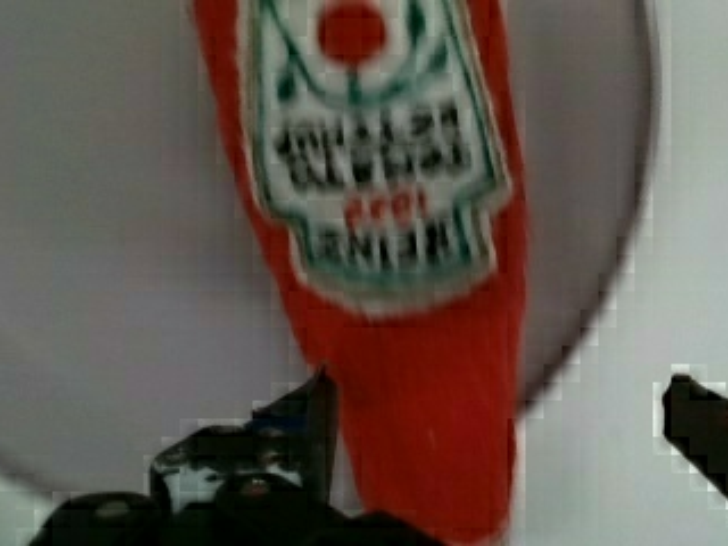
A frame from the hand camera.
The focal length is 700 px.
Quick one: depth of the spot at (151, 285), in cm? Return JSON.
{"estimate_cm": 20.4}
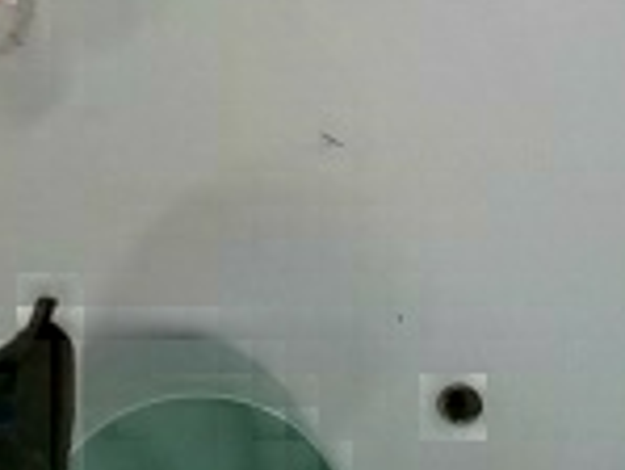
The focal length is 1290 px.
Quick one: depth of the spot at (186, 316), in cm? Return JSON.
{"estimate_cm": 49.6}
